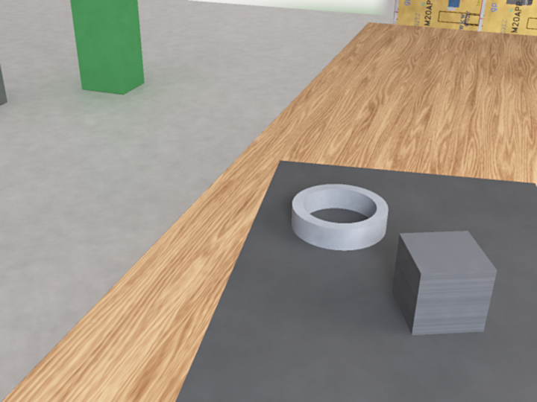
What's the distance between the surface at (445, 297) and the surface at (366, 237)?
roughly 13.8 centimetres

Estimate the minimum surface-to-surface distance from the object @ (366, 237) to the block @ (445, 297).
roughly 7.2 centimetres

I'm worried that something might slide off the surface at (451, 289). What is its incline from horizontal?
roughly 90°

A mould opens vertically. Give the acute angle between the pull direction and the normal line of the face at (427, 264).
roughly 0°

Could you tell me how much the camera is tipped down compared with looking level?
roughly 28°

